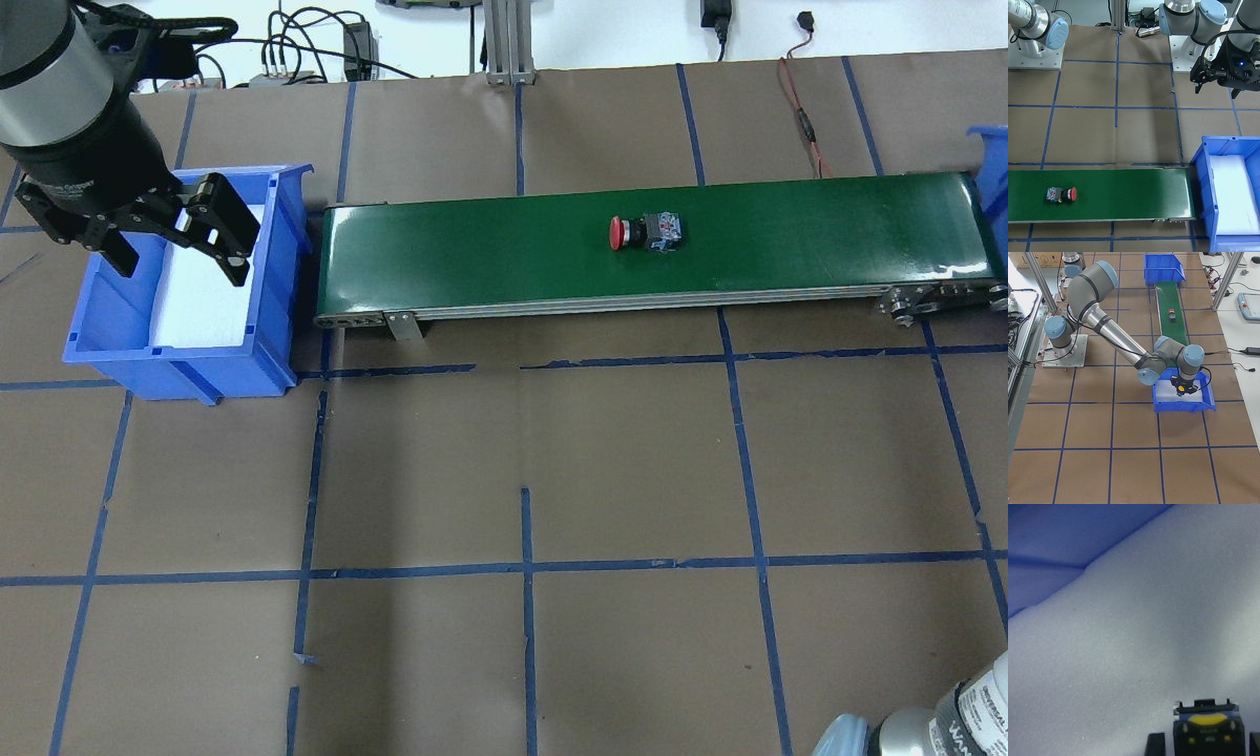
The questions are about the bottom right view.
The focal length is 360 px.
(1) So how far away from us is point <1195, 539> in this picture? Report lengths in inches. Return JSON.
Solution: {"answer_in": 8.3}
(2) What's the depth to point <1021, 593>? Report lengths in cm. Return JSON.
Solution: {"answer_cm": 17.7}
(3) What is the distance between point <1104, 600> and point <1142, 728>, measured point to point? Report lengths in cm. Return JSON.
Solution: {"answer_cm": 8.3}
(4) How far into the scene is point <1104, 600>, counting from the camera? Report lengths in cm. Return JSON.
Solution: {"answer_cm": 21.9}
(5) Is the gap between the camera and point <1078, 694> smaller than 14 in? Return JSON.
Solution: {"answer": true}
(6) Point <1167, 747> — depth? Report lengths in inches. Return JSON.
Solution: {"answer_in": 8.7}
